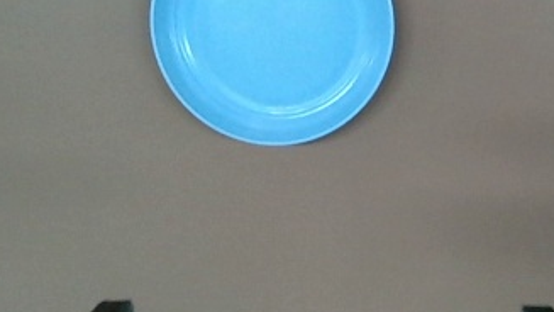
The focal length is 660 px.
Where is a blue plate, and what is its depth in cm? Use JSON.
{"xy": [273, 21], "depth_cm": 55.1}
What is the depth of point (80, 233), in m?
0.591
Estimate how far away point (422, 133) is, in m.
0.570
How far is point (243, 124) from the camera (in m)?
0.560
